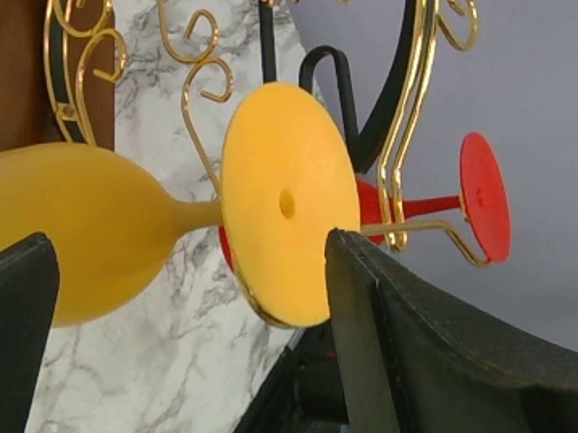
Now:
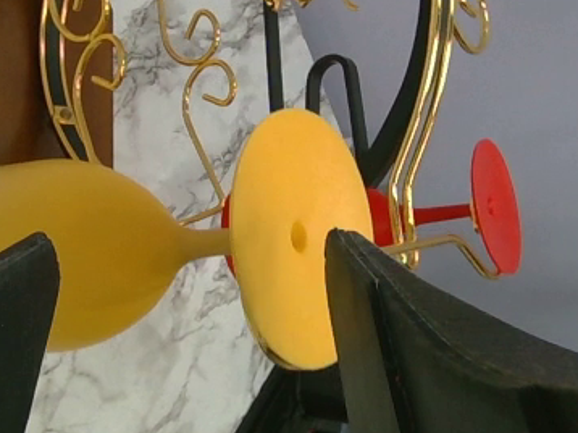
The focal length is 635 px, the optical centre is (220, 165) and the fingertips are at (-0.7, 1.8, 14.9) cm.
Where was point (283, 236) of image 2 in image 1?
[271, 203]
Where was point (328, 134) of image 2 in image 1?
[315, 109]
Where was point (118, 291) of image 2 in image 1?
[118, 261]
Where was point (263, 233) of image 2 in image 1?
[253, 199]
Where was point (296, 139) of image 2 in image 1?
[284, 112]
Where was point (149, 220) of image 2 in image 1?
[144, 196]
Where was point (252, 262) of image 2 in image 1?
[242, 228]
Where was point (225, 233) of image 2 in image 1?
[216, 203]
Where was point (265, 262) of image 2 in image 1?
[255, 227]
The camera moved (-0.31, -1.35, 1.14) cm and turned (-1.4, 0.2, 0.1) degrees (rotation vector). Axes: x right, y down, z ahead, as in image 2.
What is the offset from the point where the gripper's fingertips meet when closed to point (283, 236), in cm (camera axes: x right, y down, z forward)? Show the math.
Match in image 1: (271, 203)
Lens distortion: small
With the camera's turn undone = (271, 203) rotated by (1.4, -0.2, -0.1) degrees = (269, 187)
Disparity in y = 187 - 236 = -49 px
Pixels from centre = 187 - 165 = 22 px
Depth = (focal length * move down - pixels from centre * move ahead) / disparity = (635 * (-1.35) - 22 * 1.14) / (-49) = (-857.25 - 25.08) / (-49) = -882.33 / (-49) = 18.0 cm
Right of the camera = (x - centre x) * depth / focal length = (283 - 220) * 18.0 / 635 = 1.8 cm
Down from the camera = (y - centre y) * depth / focal length = (236 - 165) * 18.0 / 635 = 2.0 cm
Offset = (right, down, depth) - fingertips = (1.8, 2.0, 18.0) - (-0.7, 1.8, 14.9) = (2.5, 0.2, 3.1) cm
Between the fingers? no
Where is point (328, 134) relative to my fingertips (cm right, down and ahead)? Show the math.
Match in image 1: (315, 109)
Lens distortion: small
With the camera's turn undone = (315, 109) rotated by (1.4, -0.2, -0.1) degrees = (313, 93)
Disparity in y = 93 - 134 = -41 px
Pixels from centre = 93 - 165 = -72 px
Depth = (focal length * move down - pixels from centre * move ahead) / disparity = (635 * (-1.35) - (-72) * 1.14) / (-41) = (-857.25 - (-82.08)) / (-41) = -775.17 / (-41) = 18.9 cm
Right of the camera = (x - centre x) * depth / focal length = (328 - 220) * 18.9 / 635 = 3.2 cm
Down from the camera = (y - centre y) * depth / focal length = (134 - 165) * 18.9 / 635 = -0.9 cm
Offset = (right, down, depth) - fingertips = (3.2, -0.9, 18.9) - (-0.7, 1.8, 14.9) = (3.9, -2.7, 4.0) cm
Between the fingers? no
